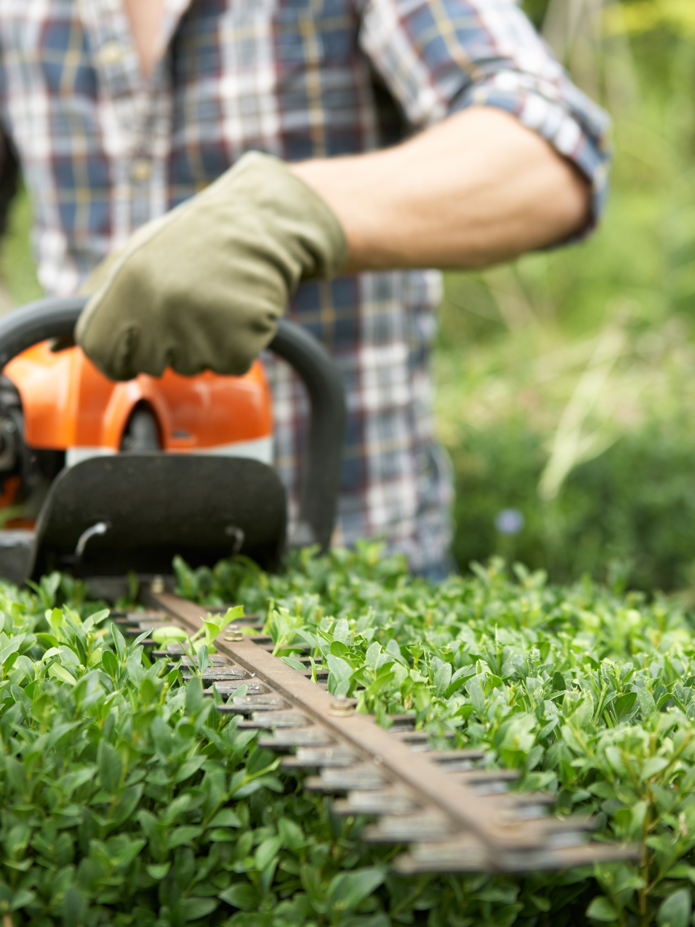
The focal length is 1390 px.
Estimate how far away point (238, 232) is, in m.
0.769
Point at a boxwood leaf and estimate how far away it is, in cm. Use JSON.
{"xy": [352, 889], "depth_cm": 52.0}
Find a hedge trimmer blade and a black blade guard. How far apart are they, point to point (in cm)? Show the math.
Hedge trimmer blade: pixel (384, 762), depth ≈ 53.1 cm
Black blade guard: pixel (160, 514), depth ≈ 74.5 cm
Gap across the image ≈ 14.4 cm
Depth gap = 74.5 - 53.1 = 21.4 cm
Total distance = √(gap across the image² + depth gap²) = √(14.4² + 21.4²) = 25.8 cm
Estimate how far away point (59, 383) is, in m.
0.769
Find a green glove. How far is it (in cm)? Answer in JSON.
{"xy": [211, 276], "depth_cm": 75.9}
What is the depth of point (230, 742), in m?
0.571
